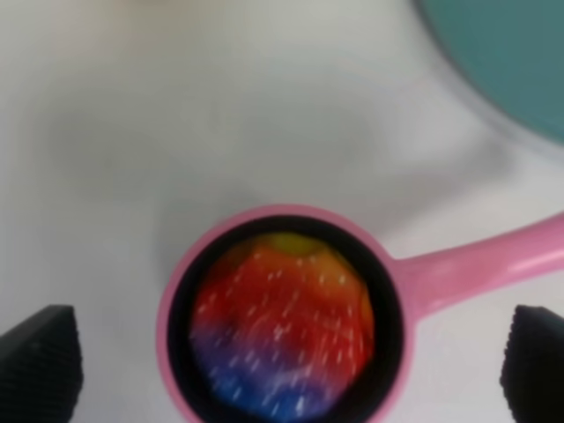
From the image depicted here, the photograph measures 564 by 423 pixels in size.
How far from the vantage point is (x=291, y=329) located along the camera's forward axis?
164 millimetres

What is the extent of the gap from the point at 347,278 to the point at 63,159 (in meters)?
0.130

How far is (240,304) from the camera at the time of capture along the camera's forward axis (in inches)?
6.56

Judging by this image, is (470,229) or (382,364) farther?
(470,229)

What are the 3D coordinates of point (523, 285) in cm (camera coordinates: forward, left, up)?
(22.2, -10.1, -2.9)

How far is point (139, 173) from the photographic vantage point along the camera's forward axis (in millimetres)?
222

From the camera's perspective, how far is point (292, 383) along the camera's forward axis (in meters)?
0.165

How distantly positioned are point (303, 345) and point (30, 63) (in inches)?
6.39

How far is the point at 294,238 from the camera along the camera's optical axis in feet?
0.566

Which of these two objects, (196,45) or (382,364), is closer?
(382,364)

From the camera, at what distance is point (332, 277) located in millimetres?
169

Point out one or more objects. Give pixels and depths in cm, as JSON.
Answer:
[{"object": "ball", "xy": [282, 327], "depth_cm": 16.4}, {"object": "saucepan", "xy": [476, 274], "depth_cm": 17.1}]

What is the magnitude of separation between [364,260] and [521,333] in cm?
6.4

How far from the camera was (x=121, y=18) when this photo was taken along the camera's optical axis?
225 millimetres

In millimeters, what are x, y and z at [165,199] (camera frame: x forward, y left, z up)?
(221, 48, 6)

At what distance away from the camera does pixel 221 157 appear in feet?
0.733

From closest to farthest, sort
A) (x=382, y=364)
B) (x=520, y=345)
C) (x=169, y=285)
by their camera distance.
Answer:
(x=520, y=345) → (x=382, y=364) → (x=169, y=285)

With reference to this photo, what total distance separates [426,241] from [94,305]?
0.139m
